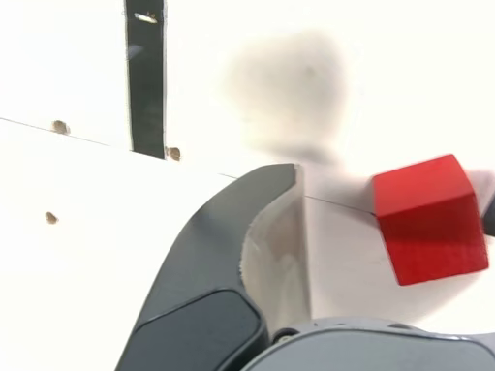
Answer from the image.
Operator: I'm curious how wide the red cube is.
Robot: ~4.0 centimetres
Operator: Give the depth of the red cube relative to the camera.
Robot: ~15.4 centimetres
